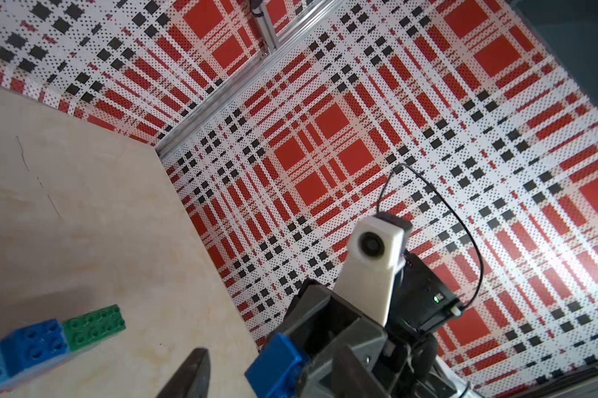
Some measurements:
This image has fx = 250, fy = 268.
Q1. Fingertips to the small glossy blue plastic brick at (x=34, y=344), what's the distance? Roughly is fine. Tell me briefly.
A1. It measures 0.23 m.

Q2. Fingertips to the green brick at (x=90, y=327), what's the distance? Roughly is fine. Tell me briefly.
A2. It measures 0.27 m.

